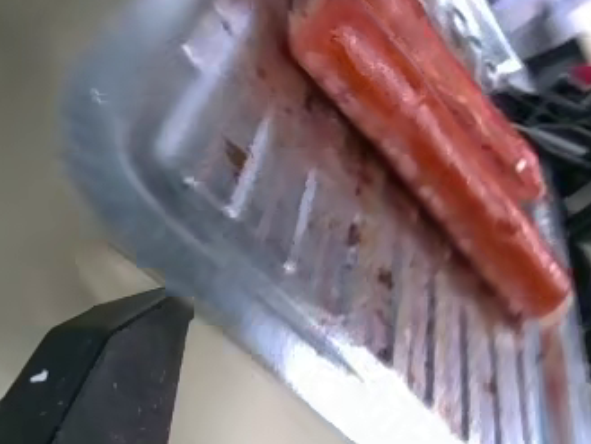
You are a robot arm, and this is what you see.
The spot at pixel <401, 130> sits 16.3 cm from the camera.
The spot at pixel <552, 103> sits 27.2 cm from the camera.
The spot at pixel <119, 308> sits 8.9 cm from the camera.
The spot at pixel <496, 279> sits 18.8 cm from the camera.
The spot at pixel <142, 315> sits 8.7 cm from the camera.
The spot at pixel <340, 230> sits 14.4 cm from the camera.
